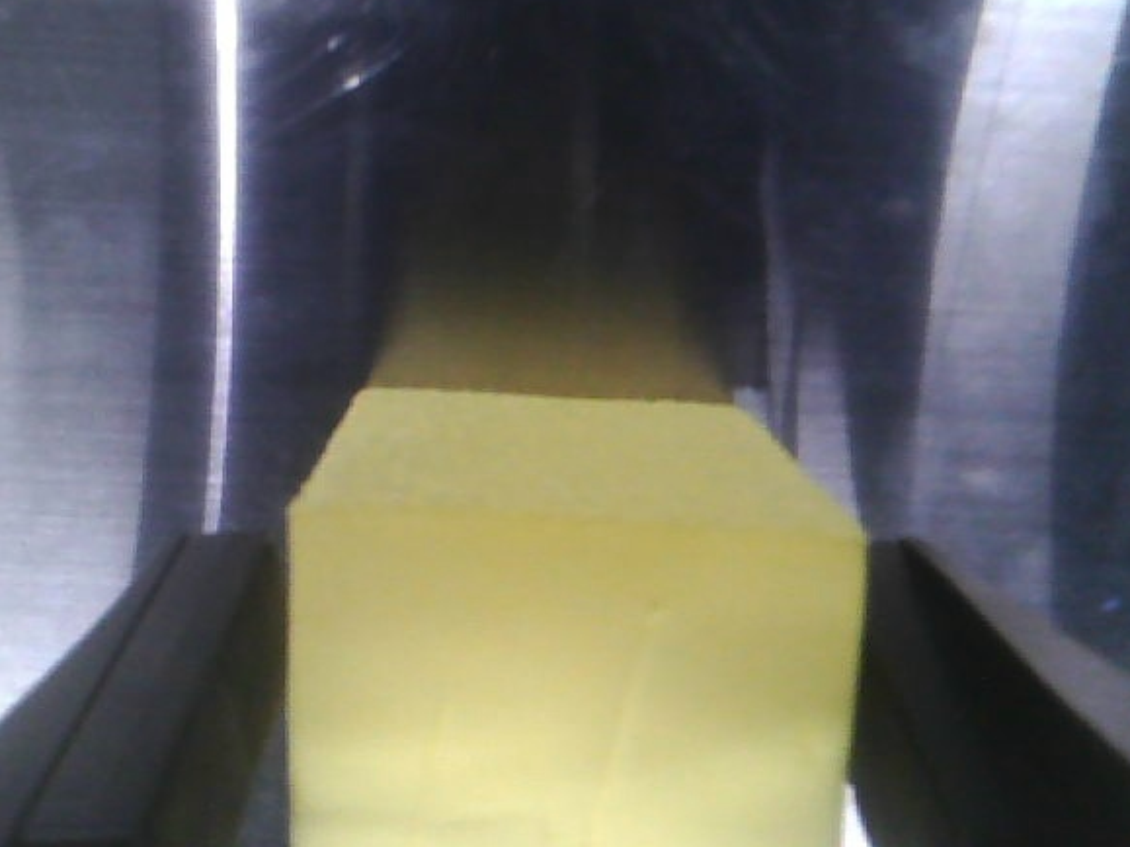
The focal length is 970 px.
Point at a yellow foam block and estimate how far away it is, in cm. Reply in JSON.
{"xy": [578, 613], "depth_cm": 9.2}
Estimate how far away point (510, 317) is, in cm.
14.3
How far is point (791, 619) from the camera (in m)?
0.091
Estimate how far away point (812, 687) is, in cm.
9.1
